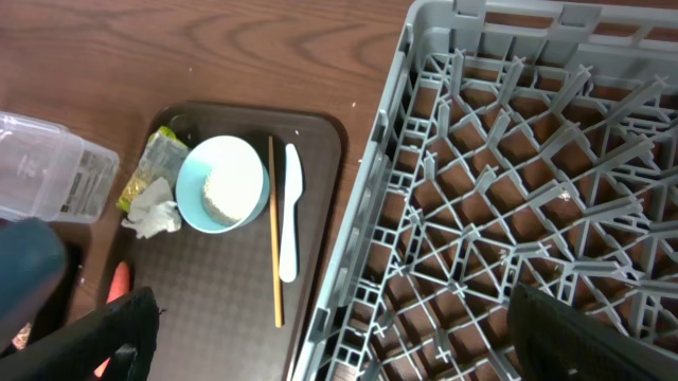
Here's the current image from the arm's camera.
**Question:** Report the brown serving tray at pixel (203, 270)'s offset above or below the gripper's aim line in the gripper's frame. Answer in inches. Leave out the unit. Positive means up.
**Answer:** -8.3

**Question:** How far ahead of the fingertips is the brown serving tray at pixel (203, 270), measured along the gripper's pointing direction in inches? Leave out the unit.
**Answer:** 11.4

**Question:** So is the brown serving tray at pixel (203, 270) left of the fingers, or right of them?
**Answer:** left

